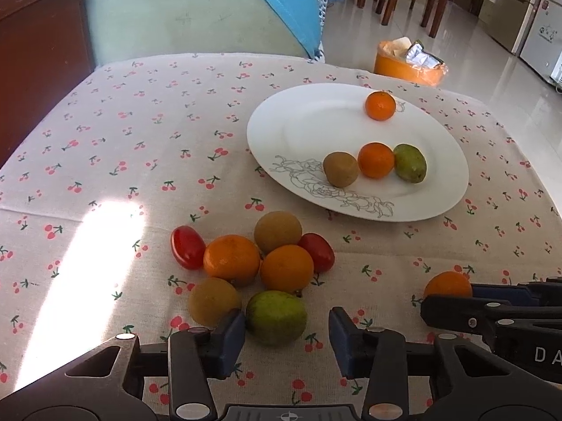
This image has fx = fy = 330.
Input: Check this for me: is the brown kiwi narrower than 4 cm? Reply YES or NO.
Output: YES
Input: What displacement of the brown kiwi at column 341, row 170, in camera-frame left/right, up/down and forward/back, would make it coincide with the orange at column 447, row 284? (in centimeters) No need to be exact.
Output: 6 cm right, 8 cm down, 6 cm back
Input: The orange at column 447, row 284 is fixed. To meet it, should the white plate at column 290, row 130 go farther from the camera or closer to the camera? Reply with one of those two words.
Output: closer
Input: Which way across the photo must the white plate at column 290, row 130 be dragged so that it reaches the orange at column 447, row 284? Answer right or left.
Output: right
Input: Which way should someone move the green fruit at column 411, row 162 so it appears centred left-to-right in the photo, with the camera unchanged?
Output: left
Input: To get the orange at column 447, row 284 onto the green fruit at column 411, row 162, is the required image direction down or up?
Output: up
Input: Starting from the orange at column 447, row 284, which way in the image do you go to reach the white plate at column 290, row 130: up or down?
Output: up
